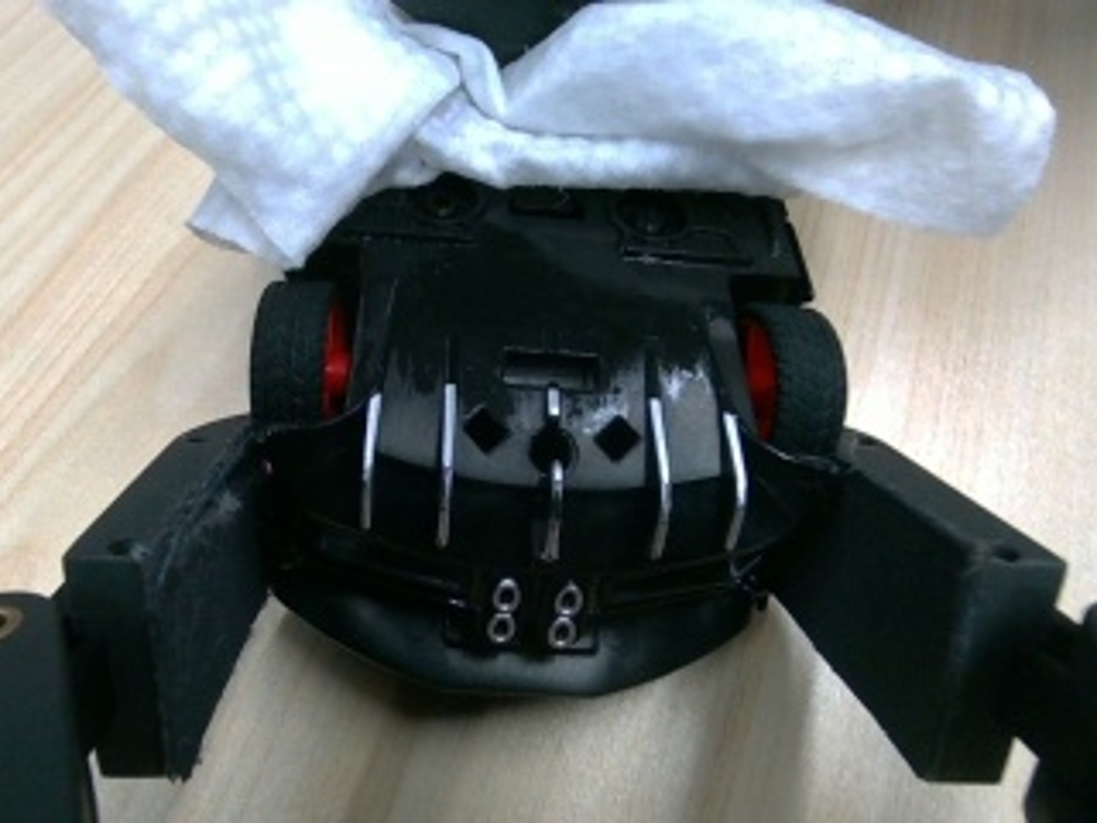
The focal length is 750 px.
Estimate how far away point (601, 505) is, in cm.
7.0
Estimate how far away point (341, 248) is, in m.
0.09
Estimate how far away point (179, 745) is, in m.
0.07
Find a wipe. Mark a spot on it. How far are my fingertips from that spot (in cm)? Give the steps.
Where the fingertips would meet: at (516, 461), depth ≈ 11.4 cm
Wipe: at (773, 97), depth ≈ 8.4 cm
Forward = object depth − fingertip depth = 8.4 − 11.4 = -3.0 cm
Right of the fingertips ≈ 2.7 cm
Down from the fingertips ≈ -4.3 cm
Straight-line distance = √(forward² + right² + down²) = √((-3.0)² + 2.7² + (-4.3)²) = 5.9 cm
